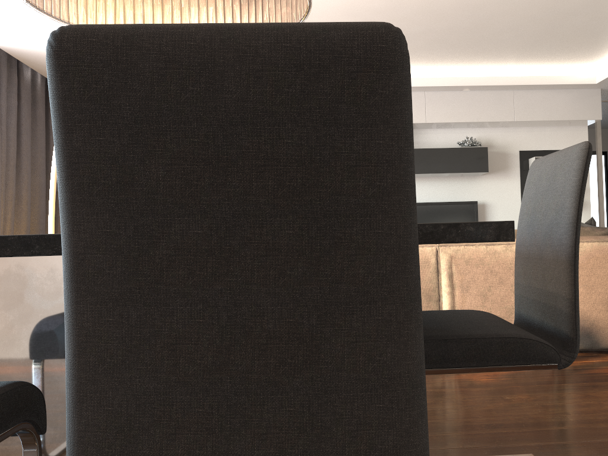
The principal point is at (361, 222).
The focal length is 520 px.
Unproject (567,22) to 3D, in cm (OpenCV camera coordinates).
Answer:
(196, -191, 498)

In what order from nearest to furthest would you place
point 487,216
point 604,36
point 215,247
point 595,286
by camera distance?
point 215,247 < point 595,286 < point 604,36 < point 487,216

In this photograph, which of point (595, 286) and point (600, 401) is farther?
point (595, 286)

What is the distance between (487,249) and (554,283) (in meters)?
1.76

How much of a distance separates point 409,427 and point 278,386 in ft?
0.51

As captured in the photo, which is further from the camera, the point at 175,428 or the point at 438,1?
the point at 438,1

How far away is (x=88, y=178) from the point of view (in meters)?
0.54

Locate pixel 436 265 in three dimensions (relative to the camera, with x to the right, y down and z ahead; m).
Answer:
(0.45, 0.25, 3.13)

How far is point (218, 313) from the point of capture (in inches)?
22.1

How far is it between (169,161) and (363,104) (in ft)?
0.68

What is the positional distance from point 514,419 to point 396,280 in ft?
5.62

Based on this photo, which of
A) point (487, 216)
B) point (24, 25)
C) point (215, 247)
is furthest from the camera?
point (487, 216)

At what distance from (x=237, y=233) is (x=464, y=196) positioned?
6.60 metres

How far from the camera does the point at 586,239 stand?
307 cm

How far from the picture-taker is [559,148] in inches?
277

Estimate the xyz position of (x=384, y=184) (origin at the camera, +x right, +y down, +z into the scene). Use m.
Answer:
(0.02, -0.04, 0.56)

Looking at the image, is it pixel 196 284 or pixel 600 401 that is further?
pixel 600 401

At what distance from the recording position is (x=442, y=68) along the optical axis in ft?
20.6

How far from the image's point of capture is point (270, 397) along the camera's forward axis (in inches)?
22.3

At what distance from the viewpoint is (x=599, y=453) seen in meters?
1.71

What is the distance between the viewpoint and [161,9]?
1.54 meters

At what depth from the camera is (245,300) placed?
56 centimetres

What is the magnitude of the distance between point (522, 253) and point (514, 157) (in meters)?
5.72
